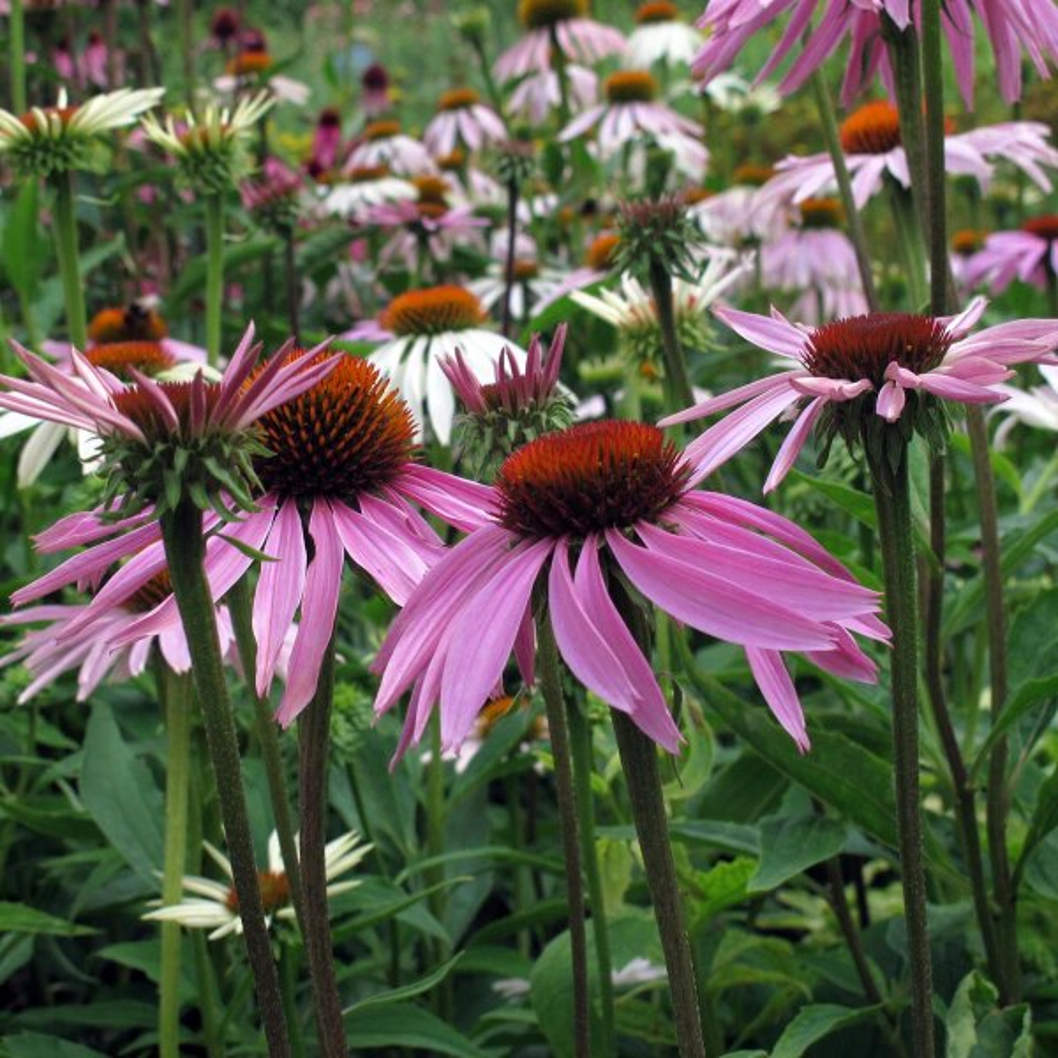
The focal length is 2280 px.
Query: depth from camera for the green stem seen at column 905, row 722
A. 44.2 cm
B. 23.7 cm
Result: A.
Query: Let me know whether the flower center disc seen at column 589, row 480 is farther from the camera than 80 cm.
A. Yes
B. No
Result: B.
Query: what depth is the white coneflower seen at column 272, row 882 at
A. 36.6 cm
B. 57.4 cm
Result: B.
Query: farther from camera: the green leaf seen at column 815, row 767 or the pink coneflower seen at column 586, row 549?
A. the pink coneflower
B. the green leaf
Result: B.
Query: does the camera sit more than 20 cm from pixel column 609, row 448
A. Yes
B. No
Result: A.
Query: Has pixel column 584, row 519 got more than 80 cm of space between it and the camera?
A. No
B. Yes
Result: A.
